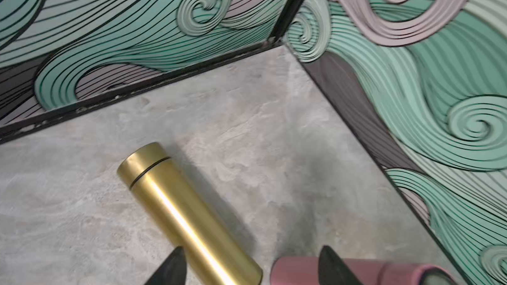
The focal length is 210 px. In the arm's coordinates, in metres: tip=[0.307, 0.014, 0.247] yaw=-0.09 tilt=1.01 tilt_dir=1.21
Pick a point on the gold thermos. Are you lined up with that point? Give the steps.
Gold thermos: pixel (189, 225)
Spot straight below the gripper: (183, 253)
Gap right in the image ≈ -0.005 m, after correcting for the viewing angle (in raw pixels, the point is right of the landing spot)
Gap up in the image ≈ 0.028 m
Image right, in the arm's axes = (cos(yaw), sin(yaw)) = (cos(-0.09), sin(-0.09)) = (0.996, -0.090)
Image up, in the arm's axes = (-sin(yaw), cos(yaw)) = (0.090, 0.996)
Move = gap right · image right + gap up · image up = -0.005 · (0.996, -0.090) + 0.028 · (0.090, 0.996) = (-0.002, 0.028) m
New position = tip + move = (0.307, 0.014) + (-0.002, 0.028) = (0.305, 0.042) m
Length of the move = √((-0.002)² + 0.028²) = 0.028 m
Lined up (within 0.02 m)? 0.028 ≥ 0.02, so no
